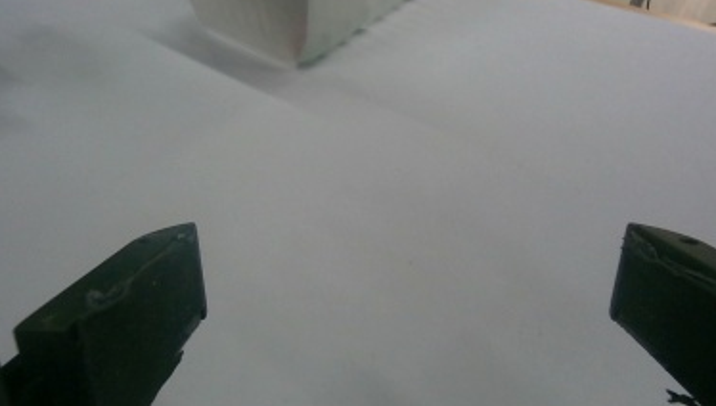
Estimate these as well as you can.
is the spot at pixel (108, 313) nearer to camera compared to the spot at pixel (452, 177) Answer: yes
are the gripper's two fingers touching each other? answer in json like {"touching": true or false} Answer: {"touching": false}
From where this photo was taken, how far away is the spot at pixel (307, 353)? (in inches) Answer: 6.9
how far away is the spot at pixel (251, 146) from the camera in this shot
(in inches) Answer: 10.4
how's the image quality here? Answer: a bit dim and blurry
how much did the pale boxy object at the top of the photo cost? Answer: i can't tell its price from a photo.
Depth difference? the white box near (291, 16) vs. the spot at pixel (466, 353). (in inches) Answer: 4.3
